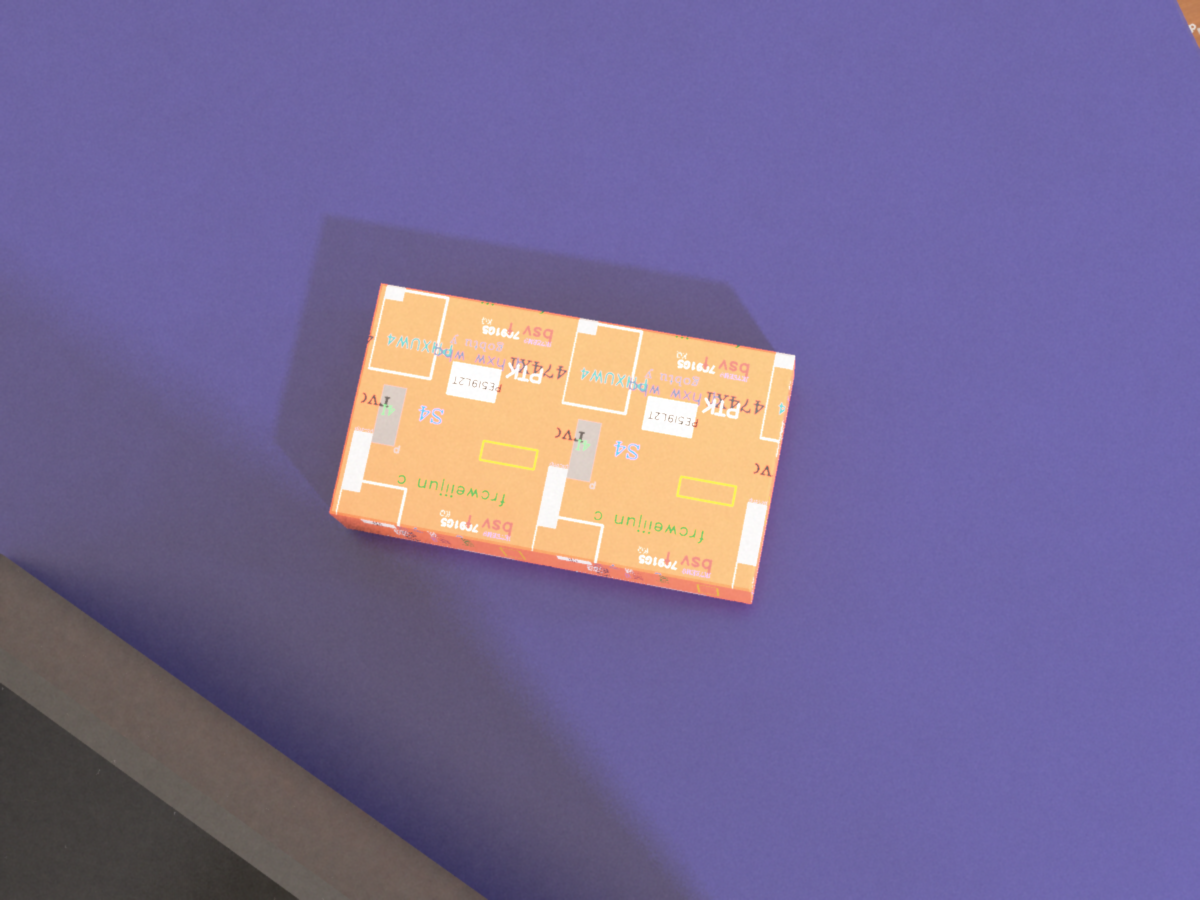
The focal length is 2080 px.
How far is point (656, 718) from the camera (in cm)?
69.4
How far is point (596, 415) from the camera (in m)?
0.68
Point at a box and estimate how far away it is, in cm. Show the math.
Pixel: (565, 442)
Opposite edges: (355, 401), (773, 479)
Span in pixels = √((773 - 355)² + (479 - 401)²) = 425 px
Physical span ≈ 14.1 cm
Distance from the camera = focal length × physical span / span in pixels = 2080 × 14.1 / 425 = 69.0 cm
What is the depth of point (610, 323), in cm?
69.1
